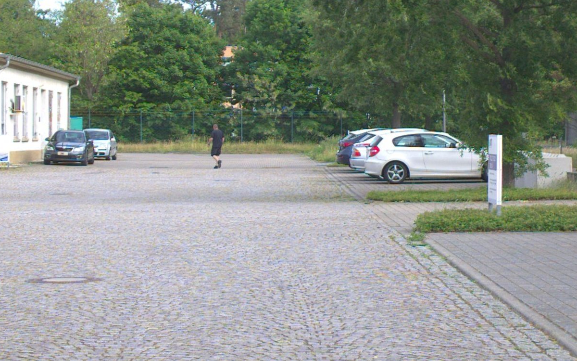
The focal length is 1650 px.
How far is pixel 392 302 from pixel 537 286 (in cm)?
183

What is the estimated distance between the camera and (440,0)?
31.4 m

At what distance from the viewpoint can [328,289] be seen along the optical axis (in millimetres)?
15738

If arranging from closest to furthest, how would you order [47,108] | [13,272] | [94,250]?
[13,272] < [94,250] < [47,108]

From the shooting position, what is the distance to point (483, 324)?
12917 mm

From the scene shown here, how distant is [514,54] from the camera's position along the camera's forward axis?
112 ft

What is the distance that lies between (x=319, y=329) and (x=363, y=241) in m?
9.74

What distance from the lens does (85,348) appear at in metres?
11.3

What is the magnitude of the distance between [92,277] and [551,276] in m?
4.80

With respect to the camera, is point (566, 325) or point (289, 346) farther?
point (566, 325)

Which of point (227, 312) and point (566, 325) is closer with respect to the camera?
point (566, 325)

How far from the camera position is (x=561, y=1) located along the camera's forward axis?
35.7 m

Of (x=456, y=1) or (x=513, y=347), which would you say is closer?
(x=513, y=347)

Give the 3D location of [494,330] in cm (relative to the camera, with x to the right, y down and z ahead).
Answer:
(156, 113, 1250)

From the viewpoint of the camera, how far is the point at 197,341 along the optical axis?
465 inches

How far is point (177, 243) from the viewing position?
71.7ft

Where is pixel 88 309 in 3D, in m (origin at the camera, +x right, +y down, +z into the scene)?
(-1.69, 1.09, 13.99)

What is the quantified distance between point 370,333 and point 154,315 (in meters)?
2.18

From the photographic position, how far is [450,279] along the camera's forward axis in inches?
662

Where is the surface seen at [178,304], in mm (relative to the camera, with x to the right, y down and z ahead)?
(-957, 1068, 14336)

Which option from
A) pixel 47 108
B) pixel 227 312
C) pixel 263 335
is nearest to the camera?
pixel 263 335

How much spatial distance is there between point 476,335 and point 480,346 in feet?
2.09

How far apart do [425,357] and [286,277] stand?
19.8 feet
